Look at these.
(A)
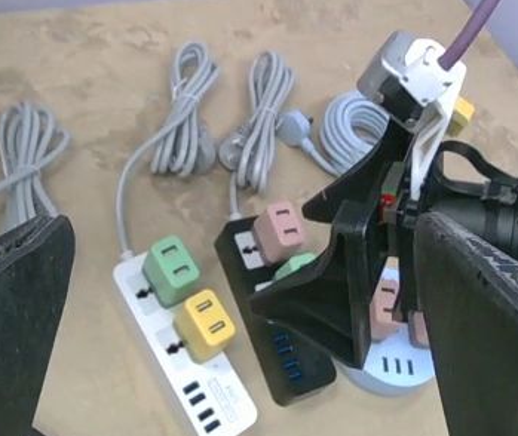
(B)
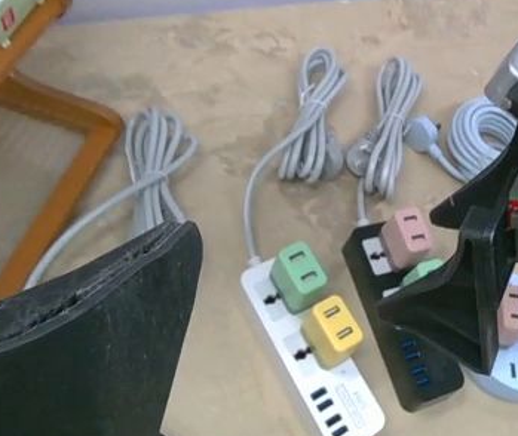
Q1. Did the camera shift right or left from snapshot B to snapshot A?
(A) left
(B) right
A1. B

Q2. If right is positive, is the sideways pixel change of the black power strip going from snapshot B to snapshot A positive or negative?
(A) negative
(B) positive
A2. A

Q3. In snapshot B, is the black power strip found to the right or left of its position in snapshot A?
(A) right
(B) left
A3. A

